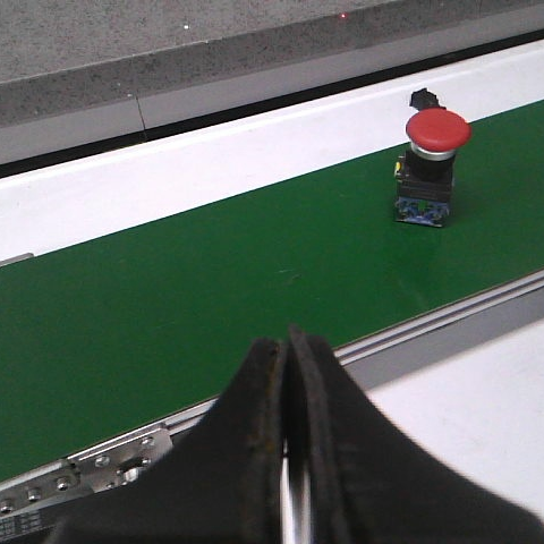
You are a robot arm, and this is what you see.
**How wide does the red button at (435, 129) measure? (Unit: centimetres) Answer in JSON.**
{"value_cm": 3.8}

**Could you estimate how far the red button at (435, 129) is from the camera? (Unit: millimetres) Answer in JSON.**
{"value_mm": 337}

